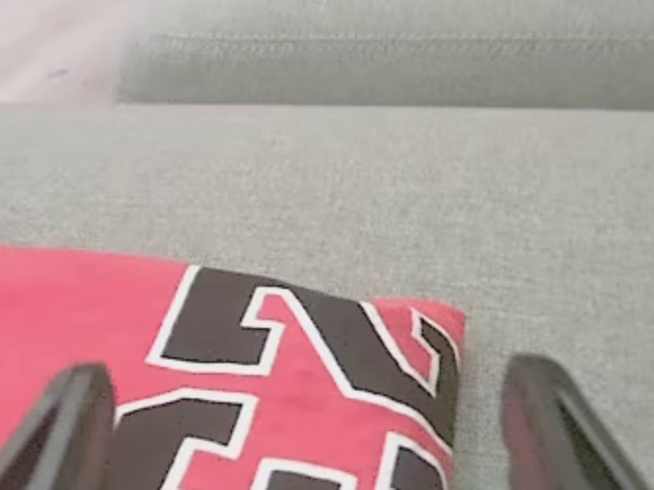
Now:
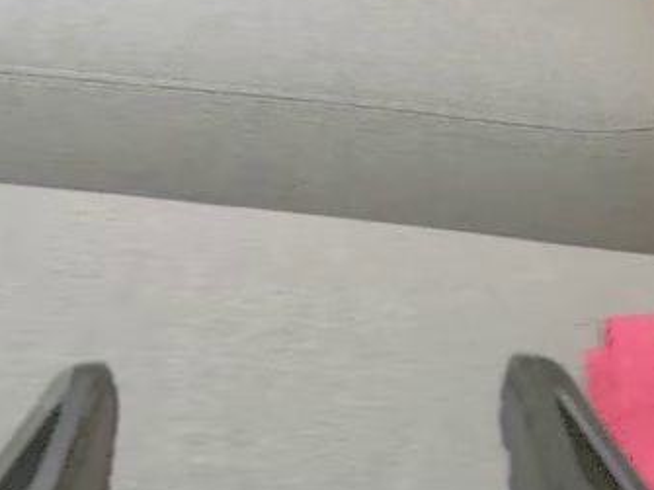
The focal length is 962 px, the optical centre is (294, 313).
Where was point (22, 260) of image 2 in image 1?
[398, 133]
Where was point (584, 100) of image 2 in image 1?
out of view
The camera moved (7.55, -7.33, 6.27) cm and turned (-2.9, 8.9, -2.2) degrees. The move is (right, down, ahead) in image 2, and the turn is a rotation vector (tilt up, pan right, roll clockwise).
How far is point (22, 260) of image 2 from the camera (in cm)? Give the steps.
In image 1: (398, 133)
Lens distortion: small
Corrected for the turn = (398, 133) rotated by (2.9, -8.9, 2.2) degrees = (256, 84)
Shift in x = 256 - 22 = 234 px
Pixels from centre = 256 - 294 = -38 px
Depth = (focal length * move right - pixels from centre * move ahead) / shift = (962 * 7.55 - (-38) * 6.27) / 234 = (7263.1 - (-238.26)) / 234 = 7501.36 / 234 = 32.1 cm
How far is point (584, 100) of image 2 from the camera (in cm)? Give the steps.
In image 1: out of view, so can't triangulate
Depth by eye ≈ 53.8 cm
